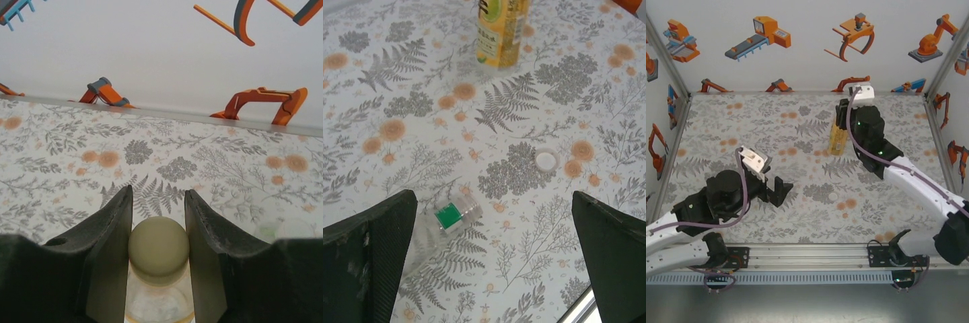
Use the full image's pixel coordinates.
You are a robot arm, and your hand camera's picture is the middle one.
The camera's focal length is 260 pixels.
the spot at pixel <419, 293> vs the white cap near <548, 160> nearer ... the spot at pixel <419, 293>
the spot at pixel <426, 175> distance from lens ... 0.416 metres
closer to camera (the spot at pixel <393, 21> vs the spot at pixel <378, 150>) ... the spot at pixel <378, 150>
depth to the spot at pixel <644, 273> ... 0.081 metres
